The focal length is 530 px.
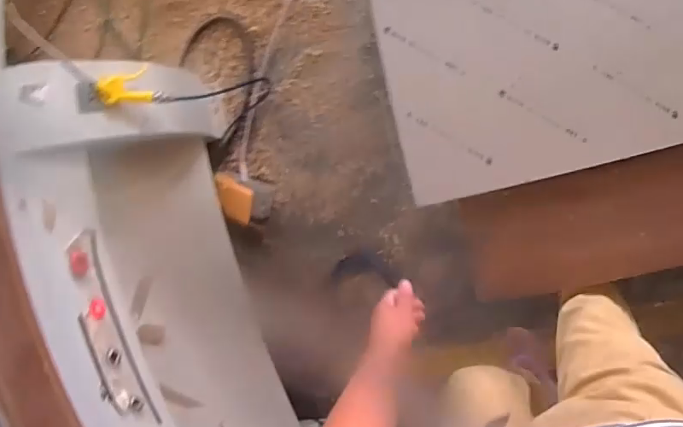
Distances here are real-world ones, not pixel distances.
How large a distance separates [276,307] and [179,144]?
0.49 metres

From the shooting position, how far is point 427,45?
783 mm

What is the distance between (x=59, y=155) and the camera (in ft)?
3.01

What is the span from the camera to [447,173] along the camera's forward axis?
0.80 metres

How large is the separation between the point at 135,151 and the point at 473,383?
2.595 ft

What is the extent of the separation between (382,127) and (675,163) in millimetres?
708

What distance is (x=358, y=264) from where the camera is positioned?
4.322 ft

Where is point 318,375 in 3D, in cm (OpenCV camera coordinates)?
(-8.3, 43.1, 137.0)

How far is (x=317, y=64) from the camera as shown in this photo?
1.30m

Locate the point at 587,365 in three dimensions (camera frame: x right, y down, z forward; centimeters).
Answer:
(30.7, 21.3, 61.8)

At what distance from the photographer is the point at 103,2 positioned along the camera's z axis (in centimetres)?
147.6

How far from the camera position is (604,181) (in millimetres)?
737

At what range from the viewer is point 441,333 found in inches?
50.14

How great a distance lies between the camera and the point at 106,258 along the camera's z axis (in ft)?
3.16

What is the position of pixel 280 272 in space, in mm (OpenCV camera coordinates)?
(-168, 159, 1399)
